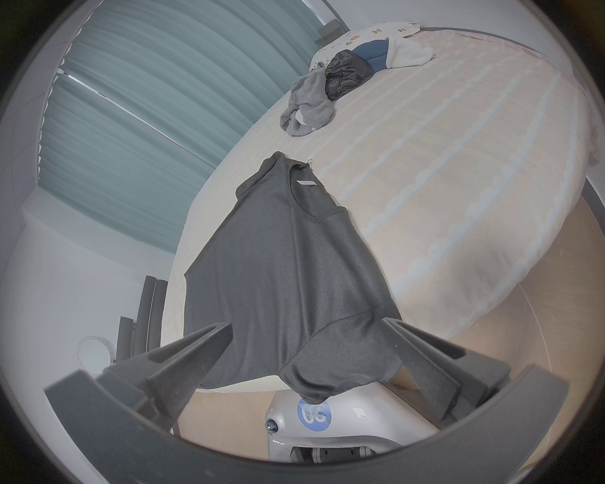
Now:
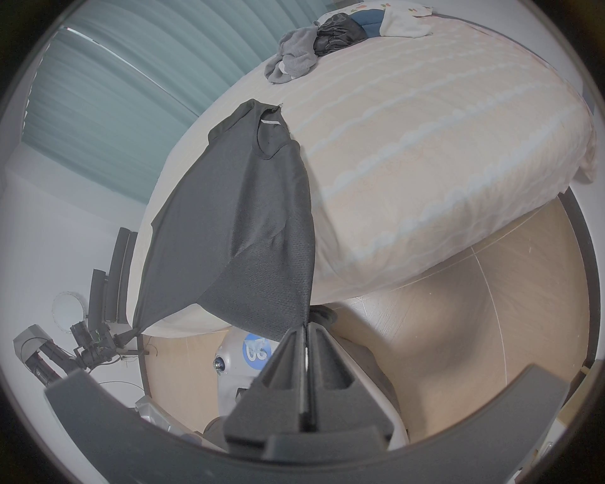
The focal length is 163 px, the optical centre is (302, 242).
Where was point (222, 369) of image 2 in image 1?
[275, 430]
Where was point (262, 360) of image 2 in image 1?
[321, 422]
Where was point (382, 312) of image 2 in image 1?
hidden
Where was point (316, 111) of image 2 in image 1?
[359, 174]
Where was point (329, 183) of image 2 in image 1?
[402, 272]
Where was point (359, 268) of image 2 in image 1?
hidden
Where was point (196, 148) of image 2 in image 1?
[221, 205]
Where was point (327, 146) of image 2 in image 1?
[388, 223]
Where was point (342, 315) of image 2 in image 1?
hidden
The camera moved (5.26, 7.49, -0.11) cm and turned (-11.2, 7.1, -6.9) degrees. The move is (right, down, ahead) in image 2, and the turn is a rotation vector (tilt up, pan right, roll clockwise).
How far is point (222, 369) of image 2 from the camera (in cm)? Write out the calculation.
Same point in image 1: (275, 430)
Lens distortion: too large to triangulate
Depth by eye ~ 35.7 cm
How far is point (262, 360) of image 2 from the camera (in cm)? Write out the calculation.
Same point in image 1: (321, 422)
Lens distortion: too large to triangulate
Depth by eye ~ 31.9 cm
